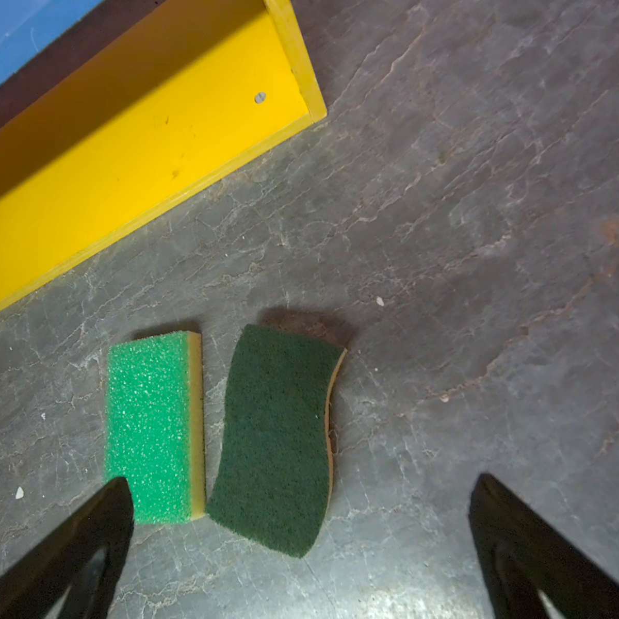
Would shifting the bright green-topped rectangular sponge at (x=156, y=366) to the right, in the camera's view, reduce its clearance from the dark green wavy sponge at (x=269, y=499)?
Answer: yes
Explaining to a person looking back at the camera: is the dark green wavy sponge at (x=269, y=499) on their left or right relative to the bright green-topped rectangular sponge at (x=156, y=366)?
Answer: left
Scrolling through this picture from its lower end, which of the dark green wavy sponge at (x=269, y=499) or the bright green-topped rectangular sponge at (x=156, y=366) do you come across first?
Answer: the dark green wavy sponge
